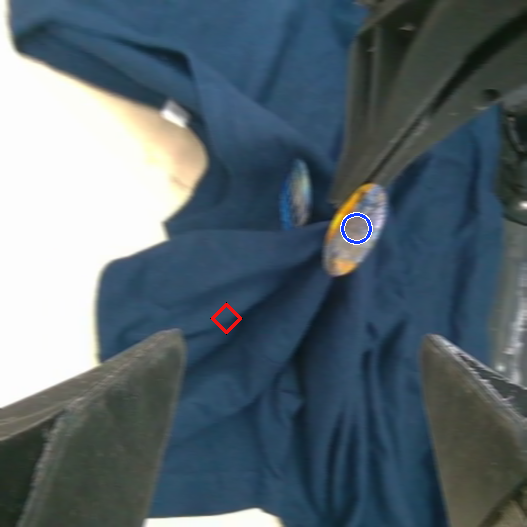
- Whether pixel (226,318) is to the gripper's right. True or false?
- false
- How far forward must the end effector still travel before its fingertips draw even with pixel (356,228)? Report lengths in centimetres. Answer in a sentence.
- Looking down the gripper's axis, the fingertips are behind pixel (356,228) by 7.0 cm.
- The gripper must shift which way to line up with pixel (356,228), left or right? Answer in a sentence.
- Relative to the gripper, pixel (356,228) is on the right.
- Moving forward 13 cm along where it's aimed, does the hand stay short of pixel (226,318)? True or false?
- false
